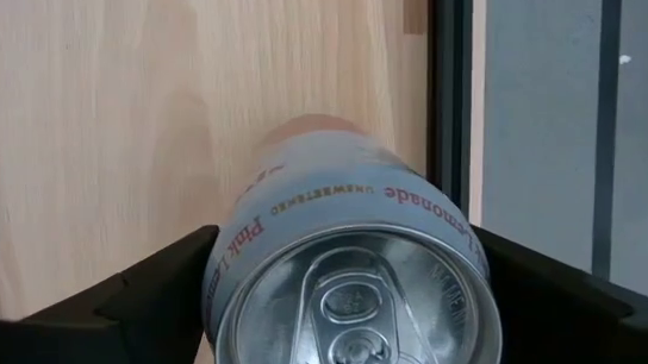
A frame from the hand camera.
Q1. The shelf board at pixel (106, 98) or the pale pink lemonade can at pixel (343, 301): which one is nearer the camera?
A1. pale pink lemonade can

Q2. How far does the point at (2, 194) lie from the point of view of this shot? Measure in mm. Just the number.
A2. 165

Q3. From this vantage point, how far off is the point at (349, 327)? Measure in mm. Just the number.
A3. 83

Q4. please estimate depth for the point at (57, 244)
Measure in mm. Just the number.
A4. 171

